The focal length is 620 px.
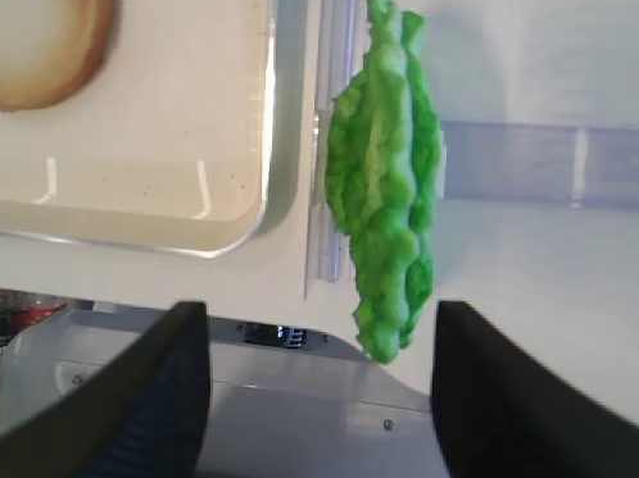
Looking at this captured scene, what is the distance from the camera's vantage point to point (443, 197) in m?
0.278

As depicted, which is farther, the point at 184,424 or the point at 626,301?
the point at 626,301

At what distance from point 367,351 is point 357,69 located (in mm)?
140

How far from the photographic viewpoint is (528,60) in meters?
0.259

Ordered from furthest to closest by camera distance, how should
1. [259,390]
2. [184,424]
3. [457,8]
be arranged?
1. [259,390]
2. [457,8]
3. [184,424]

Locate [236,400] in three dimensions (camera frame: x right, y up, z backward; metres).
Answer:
(-0.076, -0.147, -0.580)

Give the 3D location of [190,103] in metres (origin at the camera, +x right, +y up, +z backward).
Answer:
(-0.060, 0.064, -0.291)

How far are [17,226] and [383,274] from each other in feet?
0.698

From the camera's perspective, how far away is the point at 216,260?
0.308 meters

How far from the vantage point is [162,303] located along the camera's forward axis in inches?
12.57

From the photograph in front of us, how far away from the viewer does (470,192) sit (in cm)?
27.5

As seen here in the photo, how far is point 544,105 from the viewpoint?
0.261m

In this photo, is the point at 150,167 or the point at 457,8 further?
the point at 150,167

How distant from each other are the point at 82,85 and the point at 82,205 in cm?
5.9

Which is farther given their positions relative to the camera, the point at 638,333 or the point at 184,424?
the point at 638,333

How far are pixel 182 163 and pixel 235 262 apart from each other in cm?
5.4

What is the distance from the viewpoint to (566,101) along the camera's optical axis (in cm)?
25.9

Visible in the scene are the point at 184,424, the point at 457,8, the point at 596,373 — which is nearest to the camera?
the point at 184,424

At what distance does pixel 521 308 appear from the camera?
282mm

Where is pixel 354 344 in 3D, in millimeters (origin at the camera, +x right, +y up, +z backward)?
(17, -51, -303)

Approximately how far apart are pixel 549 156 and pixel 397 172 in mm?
139

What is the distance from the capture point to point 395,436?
55.7cm

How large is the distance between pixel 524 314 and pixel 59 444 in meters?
0.243
